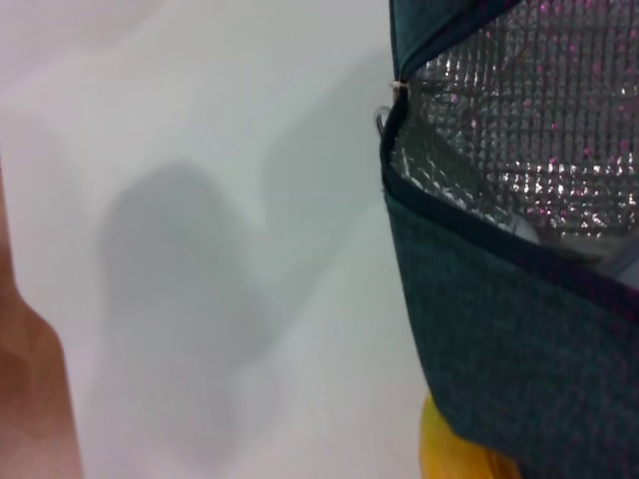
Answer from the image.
### Which lies at the greater depth: the spot at 373,353 or the spot at 119,269?
The spot at 119,269 is further.

### depth of the spot at 279,193
No need to be exact.
Somewhere near 14 inches.

### Can you tell how far the spot at 121,215 is from the camera? No need to be exact.
15 inches or so.

### Would the spot at 300,164 be more than 10 inches from the camera in this shot? (Y/N)
Y

### Estimate how far from the lens the spot at 272,90 is. No need to be exact.
I'd say 15 inches.

